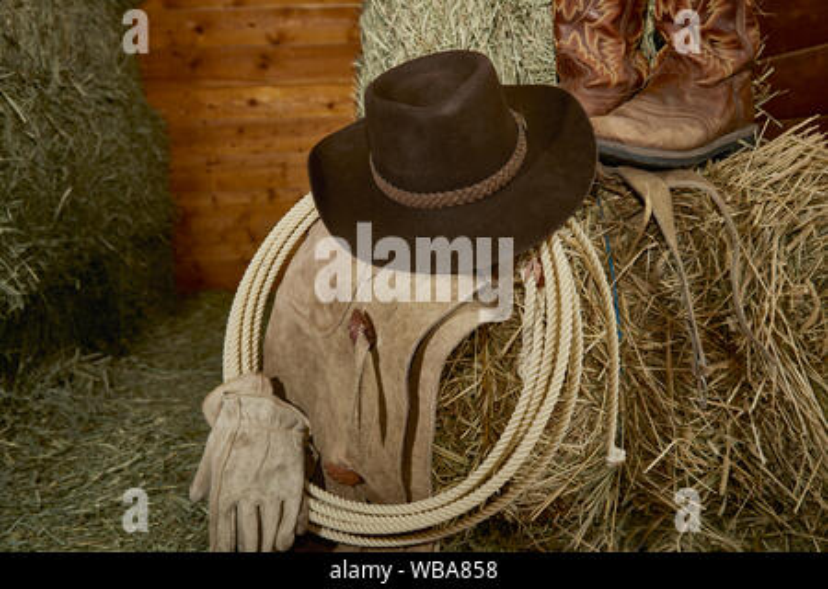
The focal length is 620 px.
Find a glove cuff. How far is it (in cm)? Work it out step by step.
Position in the image: (254, 409)
Opposite edges: (210, 392), (310, 424)
Span in pixels = sqrt((310 - 210)**2 + (424 - 392)**2) = 105 px
Actual span ~ 13.0 cm
Distance from the camera = focal length * actual span / span in pixels = 620 * 13.0 / 105 = 76.8 cm
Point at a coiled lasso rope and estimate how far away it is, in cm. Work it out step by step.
Position in the image: (523, 424)
Opposite edges: (225, 380), (615, 391)
Span in pixels = sqrt((615 - 225)**2 + (391 - 380)**2) = 390 px
Actual span ~ 48.0 cm
Distance from the camera = focal length * actual span / span in pixels = 620 * 48.0 / 390 = 76.3 cm
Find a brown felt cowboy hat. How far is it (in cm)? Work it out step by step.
Position in the image: (457, 155)
Opposite edges: (310, 170), (593, 144)
Span in pixels = sqrt((593 - 310)**2 + (170 - 144)**2) = 284 px
Actual span ~ 33.0 cm
Distance from the camera = focal length * actual span / span in pixels = 620 * 33.0 / 284 = 72.0 cm
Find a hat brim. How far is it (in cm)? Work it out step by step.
Position in the image: (486, 216)
Opposite edges: (317, 205), (597, 157)
Span in pixels = sqrt((597 - 317)**2 + (205 - 157)**2) = 284 px
Actual span ~ 34.2 cm
Distance from the camera = focal length * actual span / span in pixels = 620 * 34.2 / 284 = 74.7 cm
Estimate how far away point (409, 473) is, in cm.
79.6
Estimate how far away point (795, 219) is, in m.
0.765
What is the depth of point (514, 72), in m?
1.032
